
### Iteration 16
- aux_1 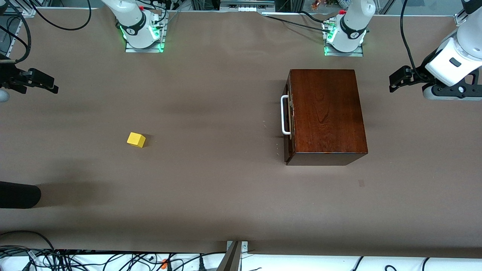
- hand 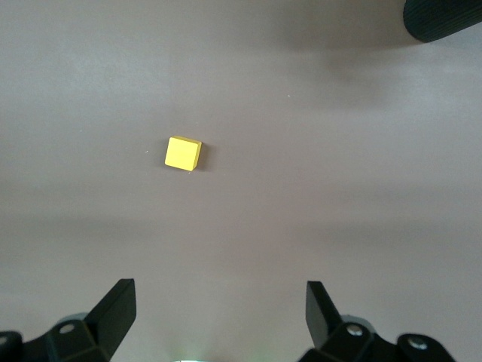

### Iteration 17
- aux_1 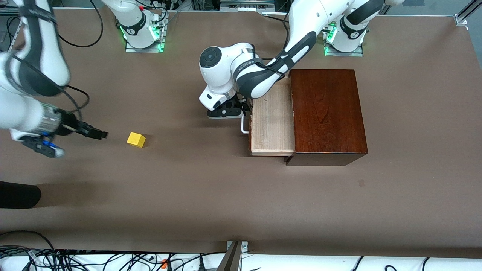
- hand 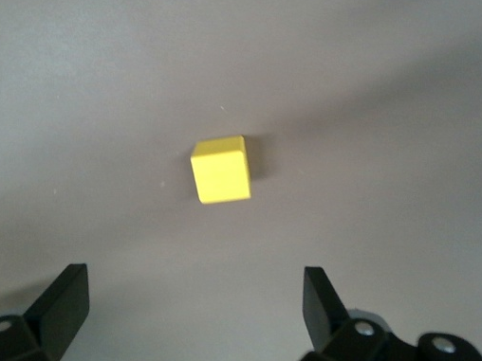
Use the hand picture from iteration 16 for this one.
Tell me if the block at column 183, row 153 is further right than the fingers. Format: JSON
{"answer": false}
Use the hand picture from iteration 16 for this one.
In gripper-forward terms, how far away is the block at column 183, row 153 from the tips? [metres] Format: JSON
{"answer_m": 0.351}
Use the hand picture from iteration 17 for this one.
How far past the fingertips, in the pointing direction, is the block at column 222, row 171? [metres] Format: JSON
{"answer_m": 0.184}
